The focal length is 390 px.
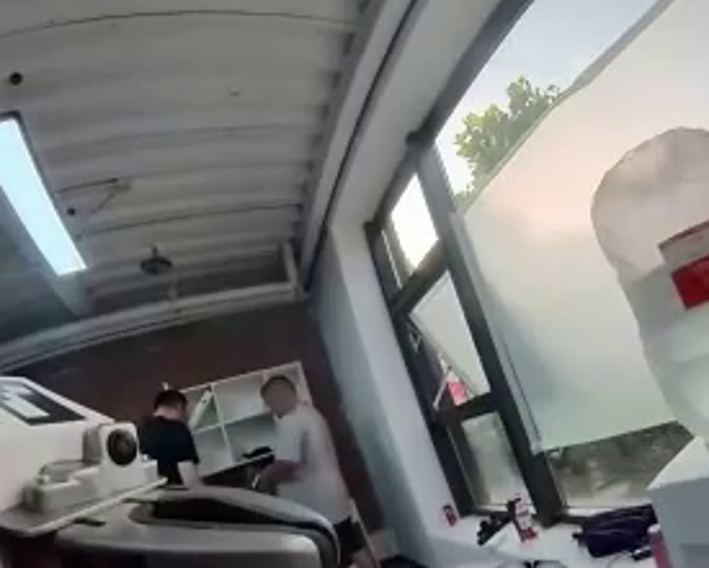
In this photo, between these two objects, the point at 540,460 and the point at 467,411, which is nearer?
the point at 540,460

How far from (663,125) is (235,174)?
2.44 meters

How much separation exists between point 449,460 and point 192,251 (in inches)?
98.17

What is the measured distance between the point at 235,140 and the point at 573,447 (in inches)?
97.63

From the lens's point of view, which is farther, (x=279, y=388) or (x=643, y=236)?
(x=279, y=388)

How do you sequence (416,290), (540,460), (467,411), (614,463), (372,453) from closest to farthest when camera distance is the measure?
(614,463) → (540,460) → (467,411) → (416,290) → (372,453)

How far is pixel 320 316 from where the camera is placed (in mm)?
3592

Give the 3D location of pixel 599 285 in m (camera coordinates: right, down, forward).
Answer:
(0.838, -0.028, 1.202)

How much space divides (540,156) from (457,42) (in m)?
0.77

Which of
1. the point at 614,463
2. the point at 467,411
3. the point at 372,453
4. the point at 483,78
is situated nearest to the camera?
the point at 614,463

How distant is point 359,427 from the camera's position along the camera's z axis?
3.12 meters

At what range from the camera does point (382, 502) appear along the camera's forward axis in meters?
3.00

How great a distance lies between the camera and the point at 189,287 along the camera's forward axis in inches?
138.13

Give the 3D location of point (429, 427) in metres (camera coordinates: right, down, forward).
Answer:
(0.457, 0.951, 2.512)

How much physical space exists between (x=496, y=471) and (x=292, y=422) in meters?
1.26

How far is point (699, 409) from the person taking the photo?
0.37 m

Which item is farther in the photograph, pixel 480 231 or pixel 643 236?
pixel 480 231

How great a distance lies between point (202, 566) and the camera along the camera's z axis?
11.6 centimetres

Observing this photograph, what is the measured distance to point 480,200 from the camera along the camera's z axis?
1.86 m

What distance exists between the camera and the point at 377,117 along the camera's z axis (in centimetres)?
216.8

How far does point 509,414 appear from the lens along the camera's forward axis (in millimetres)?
1677

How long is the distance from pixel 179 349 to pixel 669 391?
11.455ft

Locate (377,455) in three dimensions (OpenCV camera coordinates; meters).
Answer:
(0.112, 1.275, 2.857)
